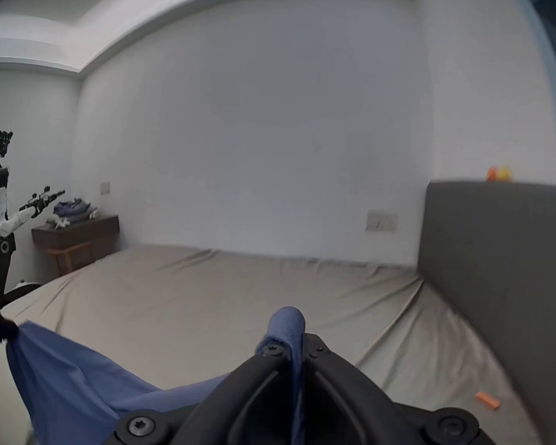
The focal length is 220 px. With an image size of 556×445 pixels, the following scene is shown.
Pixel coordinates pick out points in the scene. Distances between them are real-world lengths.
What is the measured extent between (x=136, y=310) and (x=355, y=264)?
1.10m

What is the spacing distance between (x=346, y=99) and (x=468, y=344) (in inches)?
49.44

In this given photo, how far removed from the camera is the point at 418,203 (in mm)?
1055

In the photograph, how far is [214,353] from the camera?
505 mm

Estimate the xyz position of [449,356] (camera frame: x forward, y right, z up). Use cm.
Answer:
(40.4, 48.1, -36.8)

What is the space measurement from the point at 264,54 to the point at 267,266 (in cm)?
127.7

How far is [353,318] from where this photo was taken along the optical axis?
658mm

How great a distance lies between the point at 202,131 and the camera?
127.5 cm

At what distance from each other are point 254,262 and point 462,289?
1005 mm

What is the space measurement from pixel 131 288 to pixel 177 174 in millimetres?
812

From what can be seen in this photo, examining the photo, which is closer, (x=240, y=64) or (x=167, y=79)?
(x=240, y=64)

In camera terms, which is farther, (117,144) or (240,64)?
(117,144)

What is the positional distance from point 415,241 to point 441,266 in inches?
13.35

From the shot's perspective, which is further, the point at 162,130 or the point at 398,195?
the point at 162,130

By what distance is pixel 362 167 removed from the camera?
1106 mm

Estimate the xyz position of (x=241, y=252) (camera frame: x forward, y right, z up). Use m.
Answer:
(1.347, -0.232, -0.183)

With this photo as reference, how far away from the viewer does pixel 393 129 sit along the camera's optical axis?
1.03 metres

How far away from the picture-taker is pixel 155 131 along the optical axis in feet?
4.43

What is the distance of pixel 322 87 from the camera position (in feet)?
3.54

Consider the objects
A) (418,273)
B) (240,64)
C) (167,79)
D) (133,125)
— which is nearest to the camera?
(418,273)

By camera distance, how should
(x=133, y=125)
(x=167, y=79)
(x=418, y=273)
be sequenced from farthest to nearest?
(x=133, y=125)
(x=167, y=79)
(x=418, y=273)

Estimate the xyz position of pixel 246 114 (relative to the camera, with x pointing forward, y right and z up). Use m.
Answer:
(1.199, -0.192, 0.637)

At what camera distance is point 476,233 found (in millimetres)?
529
